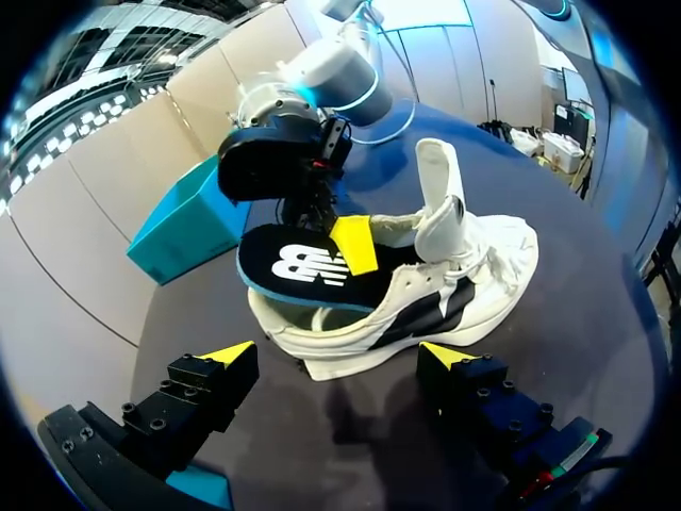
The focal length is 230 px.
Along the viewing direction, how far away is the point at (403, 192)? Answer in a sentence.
The estimated depth of the point at (403, 192) from the camera is 35.8 centimeters.
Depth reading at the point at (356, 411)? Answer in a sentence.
The distance from the camera to the point at (356, 411) is 17.8 centimeters.
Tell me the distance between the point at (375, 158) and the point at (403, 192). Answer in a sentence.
The distance of the point at (375, 158) from the point at (403, 192) is about 16.4 centimeters.
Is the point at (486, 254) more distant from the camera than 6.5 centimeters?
yes
